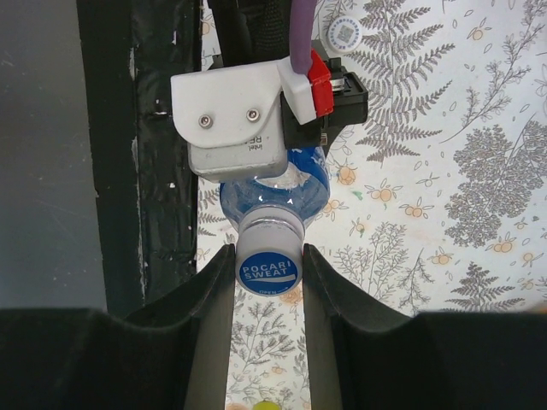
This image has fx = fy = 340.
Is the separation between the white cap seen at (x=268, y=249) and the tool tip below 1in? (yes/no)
Yes.
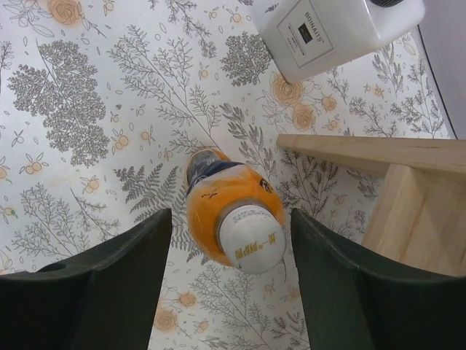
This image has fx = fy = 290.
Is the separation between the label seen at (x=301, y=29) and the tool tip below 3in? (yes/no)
No.
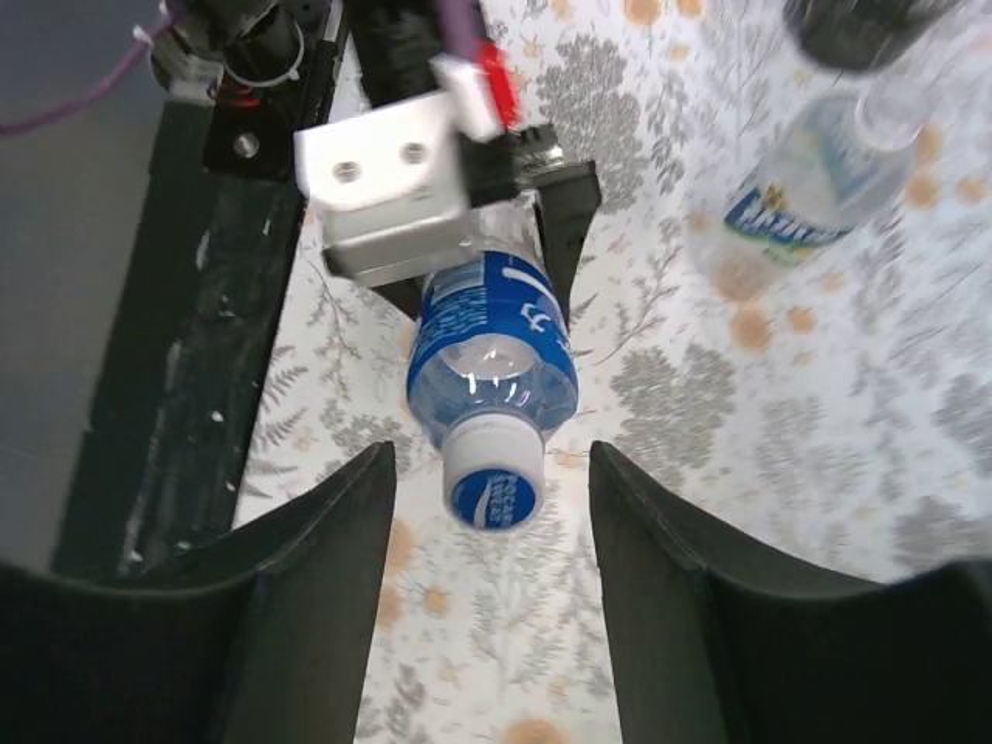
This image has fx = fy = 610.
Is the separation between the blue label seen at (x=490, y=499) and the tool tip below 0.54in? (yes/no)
No.
